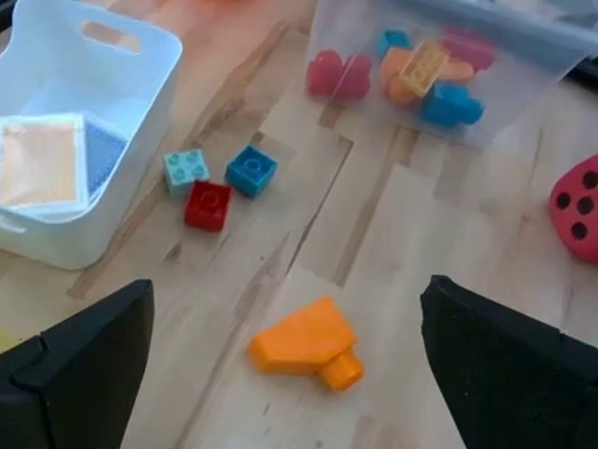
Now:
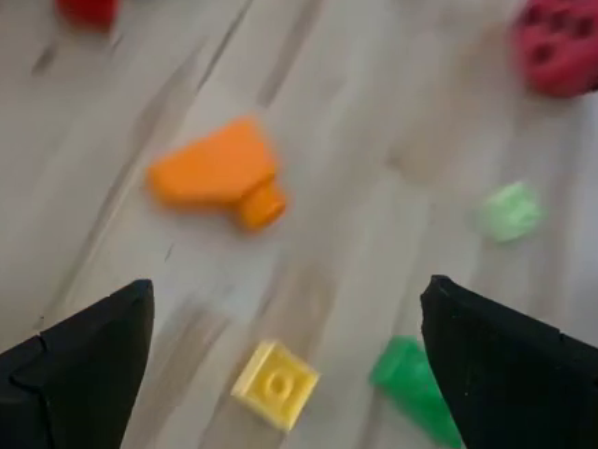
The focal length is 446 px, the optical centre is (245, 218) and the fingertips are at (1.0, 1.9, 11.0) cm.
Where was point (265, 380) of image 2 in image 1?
out of view
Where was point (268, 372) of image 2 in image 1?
out of view
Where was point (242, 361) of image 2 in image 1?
out of view
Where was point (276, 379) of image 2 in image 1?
out of view
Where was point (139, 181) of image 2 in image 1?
[242, 348]
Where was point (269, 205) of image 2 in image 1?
[349, 370]
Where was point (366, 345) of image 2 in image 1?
out of view
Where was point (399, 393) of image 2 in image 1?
out of view
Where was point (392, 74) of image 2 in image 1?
[445, 255]
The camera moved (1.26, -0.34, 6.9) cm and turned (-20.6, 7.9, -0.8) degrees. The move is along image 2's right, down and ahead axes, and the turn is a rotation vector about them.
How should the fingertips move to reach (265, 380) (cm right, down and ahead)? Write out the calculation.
In image 1: out of view, so can't triangulate
Depth by eye ≈ 22.8 cm
Right of the camera = (x - centre x) * depth / focal length = (265 - 245) * 22.8 / 446 = 1.0 cm
Down from the camera = (y - centre y) * depth / focal length = (380 - 218) * 22.8 / 446 = 8.3 cm
From the fingertips = (right, down, depth) - fingertips = (1.0, 8.3, 22.8) - (1.0, 1.9, 11.0) = (0.0, 6.4, 11.8) cm
Is that point where the fingertips would close? no
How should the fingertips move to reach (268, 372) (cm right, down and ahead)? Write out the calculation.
In image 1: out of view, so can't triangulate
Depth by eye ≈ 23.0 cm
Right of the camera = (x - centre x) * depth / focal length = (268 - 245) * 23.0 / 446 = 1.2 cm
Down from the camera = (y - centre y) * depth / focal length = (372 - 218) * 23.0 / 446 = 7.9 cm
From the fingertips = (right, down, depth) - fingertips = (1.2, 7.9, 23.0) - (1.0, 1.9, 11.0) = (0.2, 6.0, 12.0) cm
Is that point where the fingertips would close? no
